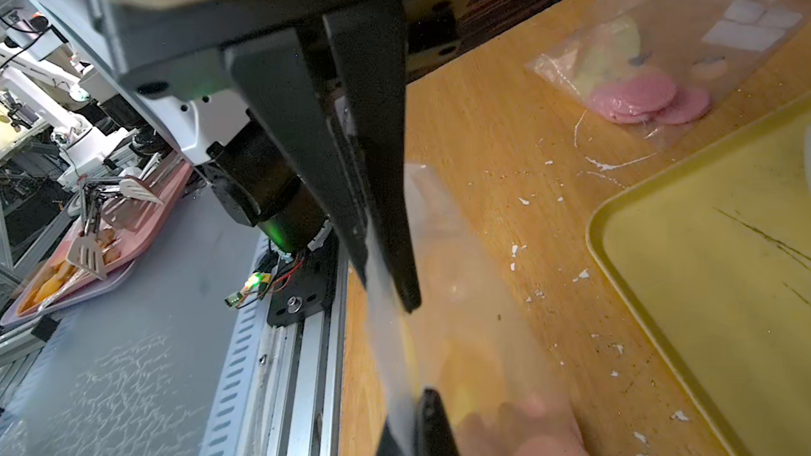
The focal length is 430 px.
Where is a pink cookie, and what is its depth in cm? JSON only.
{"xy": [691, 101], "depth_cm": 35.7}
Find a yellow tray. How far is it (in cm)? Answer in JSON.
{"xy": [709, 243], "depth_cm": 27.2}
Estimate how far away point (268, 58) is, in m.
0.107
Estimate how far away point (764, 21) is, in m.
0.385
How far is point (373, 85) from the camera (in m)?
0.114
